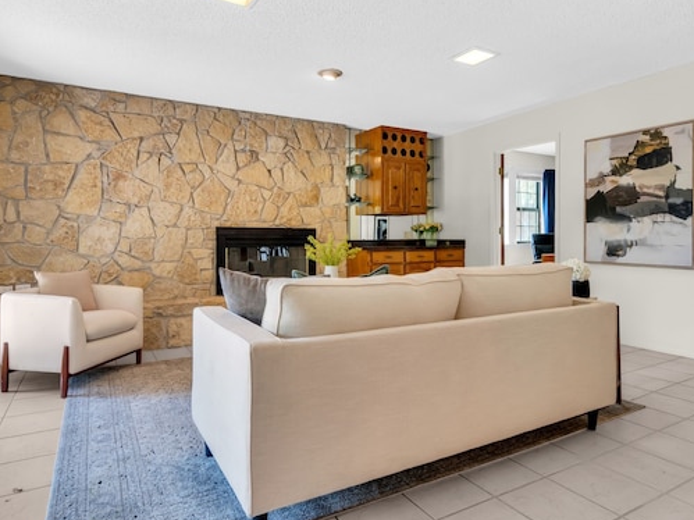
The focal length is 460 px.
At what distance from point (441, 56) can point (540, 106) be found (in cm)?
192

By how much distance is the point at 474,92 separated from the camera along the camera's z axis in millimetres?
4479

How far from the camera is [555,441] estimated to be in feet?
7.51

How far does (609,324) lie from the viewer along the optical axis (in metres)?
2.38

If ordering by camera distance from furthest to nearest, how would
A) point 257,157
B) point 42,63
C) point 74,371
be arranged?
point 257,157 → point 42,63 → point 74,371

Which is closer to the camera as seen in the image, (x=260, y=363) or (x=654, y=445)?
(x=260, y=363)

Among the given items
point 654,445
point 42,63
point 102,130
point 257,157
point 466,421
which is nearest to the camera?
point 466,421

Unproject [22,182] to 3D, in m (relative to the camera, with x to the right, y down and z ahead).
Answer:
(-2.91, -0.69, 4.06)

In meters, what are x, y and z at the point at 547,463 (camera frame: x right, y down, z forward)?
(0.88, 0.89, 2.06)

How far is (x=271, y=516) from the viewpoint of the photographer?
1642 mm

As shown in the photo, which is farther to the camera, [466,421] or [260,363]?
[466,421]

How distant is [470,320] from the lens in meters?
1.89

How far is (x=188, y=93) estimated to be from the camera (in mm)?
4448

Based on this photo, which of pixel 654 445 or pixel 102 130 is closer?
pixel 654 445

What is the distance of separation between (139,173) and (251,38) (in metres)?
2.08

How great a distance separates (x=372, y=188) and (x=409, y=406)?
4365mm

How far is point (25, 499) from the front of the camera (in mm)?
1723

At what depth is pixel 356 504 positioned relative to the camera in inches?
67.6

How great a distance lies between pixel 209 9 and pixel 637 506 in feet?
10.7

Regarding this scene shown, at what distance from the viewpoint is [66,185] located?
13.9ft

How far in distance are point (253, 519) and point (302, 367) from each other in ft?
1.65

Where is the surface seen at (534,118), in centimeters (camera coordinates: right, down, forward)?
(203, -153, 507)

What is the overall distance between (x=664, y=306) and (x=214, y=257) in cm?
428
